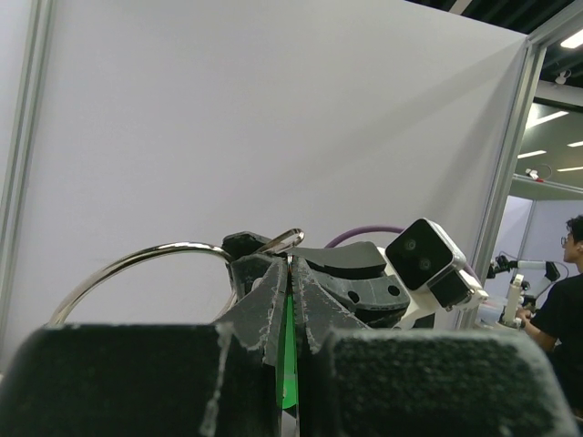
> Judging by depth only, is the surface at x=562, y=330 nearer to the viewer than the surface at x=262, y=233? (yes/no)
no
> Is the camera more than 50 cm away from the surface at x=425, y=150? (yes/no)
yes
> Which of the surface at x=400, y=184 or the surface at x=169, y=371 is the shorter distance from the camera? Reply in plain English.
That would be the surface at x=169, y=371.
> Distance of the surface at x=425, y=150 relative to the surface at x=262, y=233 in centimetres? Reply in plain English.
Somewhere around 39 cm.
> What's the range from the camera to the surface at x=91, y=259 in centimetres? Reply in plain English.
Estimated at 79 cm.
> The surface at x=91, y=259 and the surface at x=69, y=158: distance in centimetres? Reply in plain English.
I get 22 cm.
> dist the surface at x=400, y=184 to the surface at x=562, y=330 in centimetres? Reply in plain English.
Around 140 cm, point to point.
